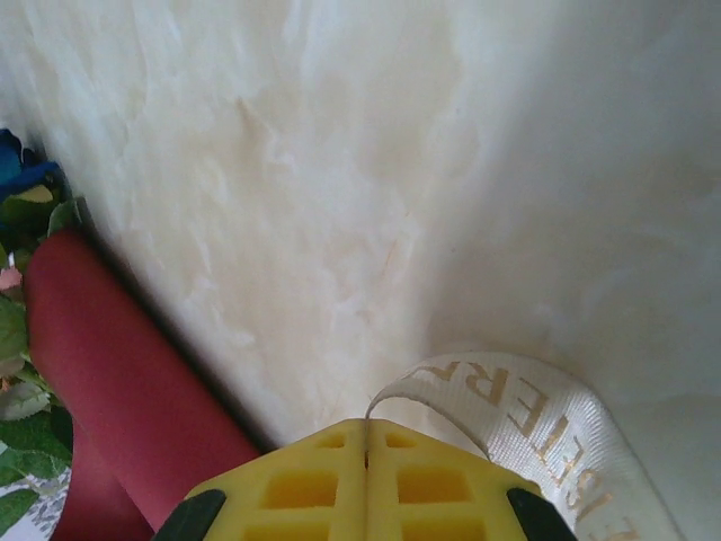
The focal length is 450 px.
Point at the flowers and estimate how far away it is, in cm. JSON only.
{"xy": [14, 338], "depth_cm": 19.6}
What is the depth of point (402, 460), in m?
0.07
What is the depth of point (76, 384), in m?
0.19
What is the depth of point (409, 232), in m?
0.10
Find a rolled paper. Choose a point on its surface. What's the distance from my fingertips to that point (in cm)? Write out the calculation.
Where the fingertips would meet: at (363, 442), depth ≈ 9.3 cm
Rolled paper: at (113, 383), depth ≈ 18.0 cm
Ahead = object depth − fingertip depth = 18.0 − 9.3 = 8.7 cm
Right of the fingertips ≈ -10.2 cm
Down from the fingertips ≈ 0.9 cm
Distance = √(ahead² + right² + down²) = √(8.7² + (-10.2)² + 0.9²) = 13.4 cm
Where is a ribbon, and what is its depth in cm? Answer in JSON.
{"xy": [530, 423], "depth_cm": 8.7}
